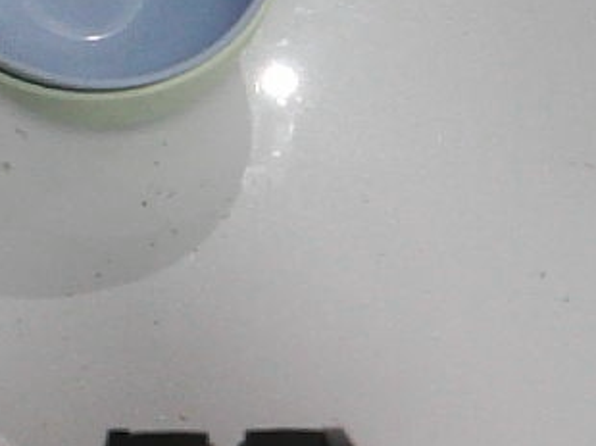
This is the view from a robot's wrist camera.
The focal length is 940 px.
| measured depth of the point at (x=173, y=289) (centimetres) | 35 |
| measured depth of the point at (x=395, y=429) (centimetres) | 34 |
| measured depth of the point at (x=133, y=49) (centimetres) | 37 |
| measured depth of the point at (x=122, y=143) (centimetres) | 37 |
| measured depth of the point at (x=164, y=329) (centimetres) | 34 |
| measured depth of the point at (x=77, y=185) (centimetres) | 36 |
